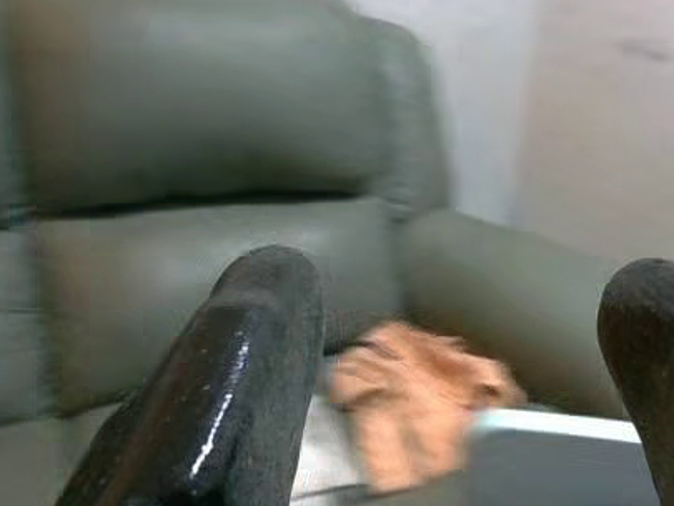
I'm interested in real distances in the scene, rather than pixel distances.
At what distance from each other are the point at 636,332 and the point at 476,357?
0.84m

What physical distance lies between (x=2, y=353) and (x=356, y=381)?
0.43m

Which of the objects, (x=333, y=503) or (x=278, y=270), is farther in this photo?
(x=333, y=503)

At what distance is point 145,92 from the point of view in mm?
899

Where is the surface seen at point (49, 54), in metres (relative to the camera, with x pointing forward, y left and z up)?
(0.878, 0.356, 0.249)

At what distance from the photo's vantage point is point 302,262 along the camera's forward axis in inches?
3.88

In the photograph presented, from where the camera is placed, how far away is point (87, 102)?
0.89 m

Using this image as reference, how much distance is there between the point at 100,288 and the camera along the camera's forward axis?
2.960 feet

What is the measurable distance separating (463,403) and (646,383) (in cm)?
80.2

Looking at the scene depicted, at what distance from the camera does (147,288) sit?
909mm

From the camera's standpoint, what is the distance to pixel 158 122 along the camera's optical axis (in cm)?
91.0

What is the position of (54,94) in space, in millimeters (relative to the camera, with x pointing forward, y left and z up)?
(881, 351, 200)

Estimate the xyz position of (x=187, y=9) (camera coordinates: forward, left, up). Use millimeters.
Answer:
(928, 200, 330)

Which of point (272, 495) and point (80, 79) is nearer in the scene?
point (272, 495)

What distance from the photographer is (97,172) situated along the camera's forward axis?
90.9cm

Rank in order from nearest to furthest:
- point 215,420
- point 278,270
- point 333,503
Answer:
point 215,420 → point 278,270 → point 333,503

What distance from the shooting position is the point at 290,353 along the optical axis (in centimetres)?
8.0

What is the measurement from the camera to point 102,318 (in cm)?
89.7

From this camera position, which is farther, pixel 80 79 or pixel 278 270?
pixel 80 79

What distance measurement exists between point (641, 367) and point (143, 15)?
3.043 feet

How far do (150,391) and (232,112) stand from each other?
902 mm

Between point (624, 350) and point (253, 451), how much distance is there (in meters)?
0.05

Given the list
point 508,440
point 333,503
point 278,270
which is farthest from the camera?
point 333,503
